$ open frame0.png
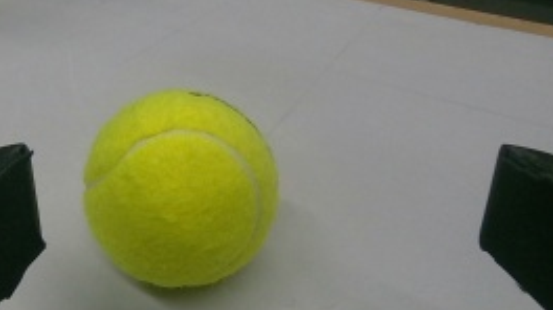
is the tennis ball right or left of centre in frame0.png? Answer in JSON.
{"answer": "left"}
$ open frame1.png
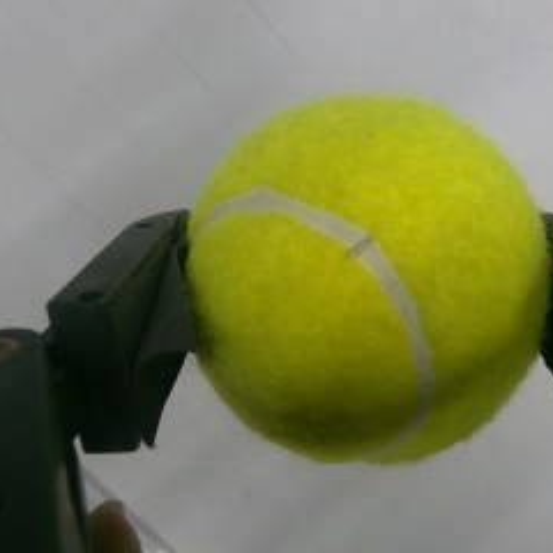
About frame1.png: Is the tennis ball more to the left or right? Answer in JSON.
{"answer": "right"}
